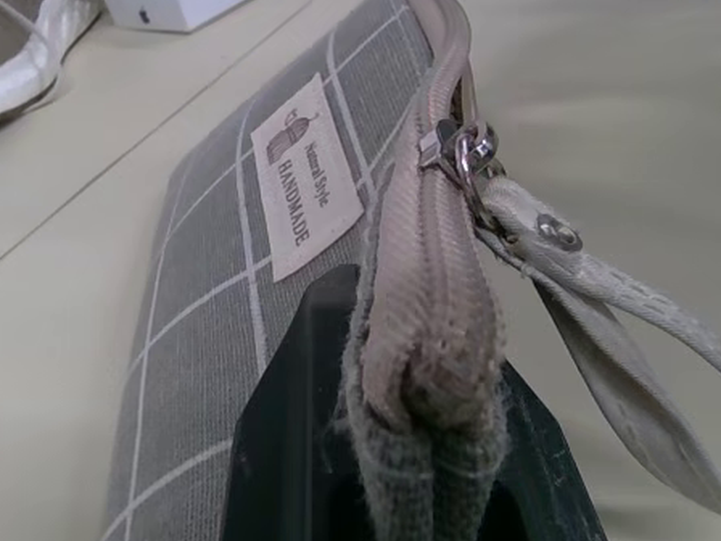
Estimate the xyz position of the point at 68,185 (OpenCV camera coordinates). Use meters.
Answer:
(-0.131, -0.038, 0.274)

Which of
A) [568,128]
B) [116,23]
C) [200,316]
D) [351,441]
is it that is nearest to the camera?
[351,441]

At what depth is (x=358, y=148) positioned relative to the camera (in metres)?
0.132

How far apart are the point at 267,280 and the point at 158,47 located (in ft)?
1.050

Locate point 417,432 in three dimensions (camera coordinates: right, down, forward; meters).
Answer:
(0.005, 0.015, 0.060)

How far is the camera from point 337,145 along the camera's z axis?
0.453ft

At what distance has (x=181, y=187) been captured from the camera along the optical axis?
0.211m

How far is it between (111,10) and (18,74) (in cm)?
11.9

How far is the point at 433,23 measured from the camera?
13.0cm

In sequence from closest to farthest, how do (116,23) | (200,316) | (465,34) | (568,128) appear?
(465,34), (200,316), (568,128), (116,23)

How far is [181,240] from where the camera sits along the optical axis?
0.567 feet

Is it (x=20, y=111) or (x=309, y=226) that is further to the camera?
(x=20, y=111)

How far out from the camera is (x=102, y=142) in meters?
0.301

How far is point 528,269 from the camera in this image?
0.268 ft

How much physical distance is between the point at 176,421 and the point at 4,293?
0.134m

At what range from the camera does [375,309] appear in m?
0.064

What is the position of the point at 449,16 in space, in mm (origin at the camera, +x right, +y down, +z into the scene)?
(18, -51, 127)

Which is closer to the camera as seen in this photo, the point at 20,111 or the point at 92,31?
the point at 20,111

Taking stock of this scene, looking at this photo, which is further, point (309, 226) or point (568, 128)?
point (568, 128)

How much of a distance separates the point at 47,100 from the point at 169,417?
301 mm

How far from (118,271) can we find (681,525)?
0.177 m

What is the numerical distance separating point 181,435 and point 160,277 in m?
0.070

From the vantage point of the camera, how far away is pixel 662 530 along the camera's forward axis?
11.7cm
